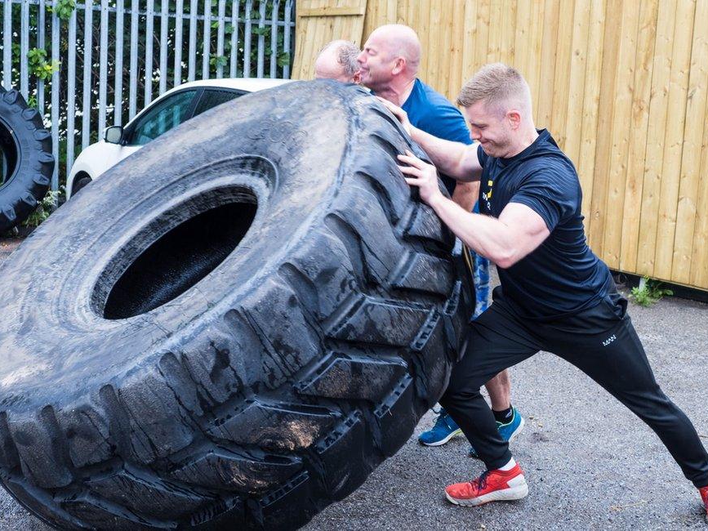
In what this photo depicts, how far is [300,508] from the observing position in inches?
97.3

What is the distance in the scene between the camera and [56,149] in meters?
9.55

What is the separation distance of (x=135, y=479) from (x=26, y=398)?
0.39 m

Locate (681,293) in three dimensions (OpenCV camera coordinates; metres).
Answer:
(2.52, 0.22, 6.70)

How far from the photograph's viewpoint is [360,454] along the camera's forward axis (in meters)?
2.47

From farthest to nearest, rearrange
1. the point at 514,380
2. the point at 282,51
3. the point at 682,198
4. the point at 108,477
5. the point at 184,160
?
the point at 282,51
the point at 682,198
the point at 514,380
the point at 184,160
the point at 108,477

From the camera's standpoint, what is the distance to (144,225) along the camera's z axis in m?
3.35

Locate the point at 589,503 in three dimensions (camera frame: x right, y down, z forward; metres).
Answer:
(0.88, 0.89, 3.26)

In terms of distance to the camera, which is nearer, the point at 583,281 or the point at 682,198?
the point at 583,281

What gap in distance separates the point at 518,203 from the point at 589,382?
7.59ft

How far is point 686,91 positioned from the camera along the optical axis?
6.28 m

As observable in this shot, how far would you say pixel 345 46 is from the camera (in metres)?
4.35

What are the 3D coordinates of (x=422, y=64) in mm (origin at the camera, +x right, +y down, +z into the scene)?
(679, -1985, 8622)

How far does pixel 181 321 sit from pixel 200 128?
1.48 m

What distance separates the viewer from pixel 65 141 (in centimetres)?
1015

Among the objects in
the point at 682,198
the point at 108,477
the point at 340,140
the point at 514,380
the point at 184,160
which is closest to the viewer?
the point at 108,477

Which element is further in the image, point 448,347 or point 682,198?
point 682,198

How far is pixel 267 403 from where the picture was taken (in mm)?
2290

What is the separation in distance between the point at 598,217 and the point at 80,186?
16.4 ft

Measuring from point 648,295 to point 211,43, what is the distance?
242 inches

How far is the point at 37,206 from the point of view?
346 inches

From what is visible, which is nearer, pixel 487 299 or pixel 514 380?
pixel 487 299

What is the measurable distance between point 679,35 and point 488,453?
14.1ft
